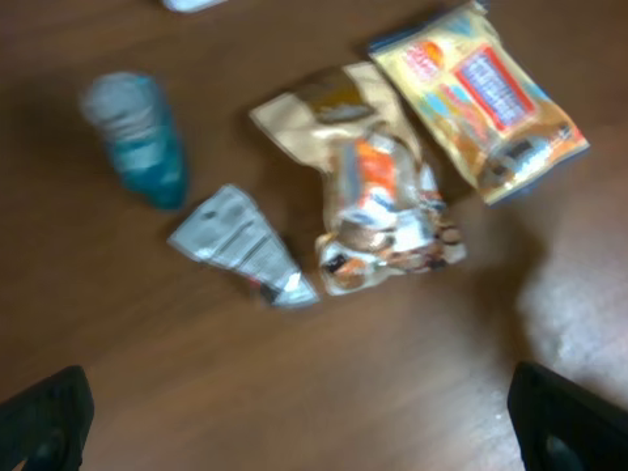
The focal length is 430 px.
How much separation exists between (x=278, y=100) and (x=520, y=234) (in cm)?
30.1

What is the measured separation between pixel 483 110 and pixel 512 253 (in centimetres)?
15.7

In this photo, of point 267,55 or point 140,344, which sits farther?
point 267,55

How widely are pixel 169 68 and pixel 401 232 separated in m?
0.283

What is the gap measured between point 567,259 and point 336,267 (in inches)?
10.98

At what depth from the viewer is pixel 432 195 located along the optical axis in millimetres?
436

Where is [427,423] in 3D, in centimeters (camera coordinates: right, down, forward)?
(11.4, 19.0, 43.1)

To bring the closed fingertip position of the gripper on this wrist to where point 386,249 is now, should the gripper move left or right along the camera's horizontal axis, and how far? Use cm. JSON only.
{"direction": "right", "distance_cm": 7.2}

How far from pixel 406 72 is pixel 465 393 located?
1.112 feet

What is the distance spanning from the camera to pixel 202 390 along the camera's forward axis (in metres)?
0.393

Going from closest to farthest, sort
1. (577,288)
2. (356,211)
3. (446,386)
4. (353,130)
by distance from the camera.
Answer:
(356,211), (353,130), (446,386), (577,288)

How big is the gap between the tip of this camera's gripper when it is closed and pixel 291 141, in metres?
0.320

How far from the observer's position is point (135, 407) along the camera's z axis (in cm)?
38.1

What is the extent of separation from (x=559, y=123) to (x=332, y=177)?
0.238 metres

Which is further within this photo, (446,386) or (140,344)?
(446,386)

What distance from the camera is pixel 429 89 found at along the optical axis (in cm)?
44.3

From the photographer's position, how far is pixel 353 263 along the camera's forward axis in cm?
39.8

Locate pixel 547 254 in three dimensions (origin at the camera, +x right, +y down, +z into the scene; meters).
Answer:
(0.261, 0.021, 0.479)

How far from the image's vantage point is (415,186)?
0.429m

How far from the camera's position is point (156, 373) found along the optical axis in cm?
38.7

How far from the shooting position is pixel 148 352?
1.273 ft

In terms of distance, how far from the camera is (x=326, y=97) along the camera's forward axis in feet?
1.376

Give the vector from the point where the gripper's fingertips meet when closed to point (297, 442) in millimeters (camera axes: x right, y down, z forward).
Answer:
(-12, 165, 310)

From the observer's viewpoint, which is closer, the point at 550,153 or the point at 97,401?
the point at 97,401

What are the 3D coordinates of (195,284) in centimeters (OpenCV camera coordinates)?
(-11.3, 4.7, 40.3)

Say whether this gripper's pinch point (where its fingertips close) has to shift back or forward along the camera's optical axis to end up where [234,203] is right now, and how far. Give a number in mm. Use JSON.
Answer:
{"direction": "forward", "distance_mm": 313}

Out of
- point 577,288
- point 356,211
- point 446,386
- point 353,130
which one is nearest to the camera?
point 356,211
